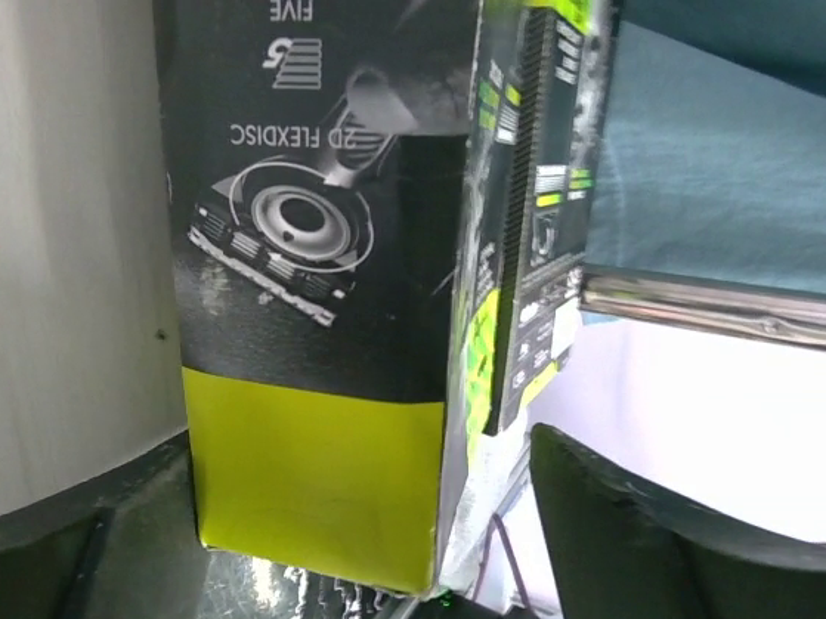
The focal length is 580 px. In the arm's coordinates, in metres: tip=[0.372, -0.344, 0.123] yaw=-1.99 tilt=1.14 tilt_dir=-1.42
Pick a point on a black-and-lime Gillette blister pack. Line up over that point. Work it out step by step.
Black-and-lime Gillette blister pack: at (571, 36)
Spot straight below the gripper: (251, 398)
Offset right in the image ≈ 0.094 m
Offset up in the image ≈ 0.104 m
Image right, in the arm's axes = (cos(yaw), sin(yaw)) = (cos(-1.99), sin(-1.99)) = (-0.407, -0.913)
Image up, in the arm's axes = (-sin(yaw), cos(yaw)) = (0.913, -0.407)
Move = offset right × image right + offset up × image up = 0.094 × (-0.407, -0.913) + 0.104 × (0.913, -0.407) = (0.057, -0.128) m
Target = tip + move = (0.372, -0.344) + (0.057, -0.128) = (0.429, -0.472) m
Distance to move = √(0.057² + (-0.128)²) = 0.140 m
Already lined up (within 0.02 m)? 0.140 ≥ 0.02, so no
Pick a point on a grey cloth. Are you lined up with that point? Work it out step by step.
Grey cloth: at (729, 180)
Spot straight below the gripper: (251, 398)
Offset right in the image ≈ 0.195 m
Offset up in the image ≈ 0.058 m
Image right, in the arm's axes = (cos(yaw), sin(yaw)) = (cos(-1.99), sin(-1.99)) = (-0.407, -0.913)
Image up, in the arm's axes = (-sin(yaw), cos(yaw)) = (0.913, -0.407)
Move = offset right × image right + offset up × image up = 0.195 × (-0.407, -0.913) + 0.058 × (0.913, -0.407) = (-0.026, -0.202) m
Target = tip + move = (0.372, -0.344) + (-0.026, -0.202) = (0.346, -0.546) m
Distance to move = √((-0.026)² + (-0.202)²) = 0.204 m
Lined up (within 0.02 m)? 0.204 ≥ 0.02, so no
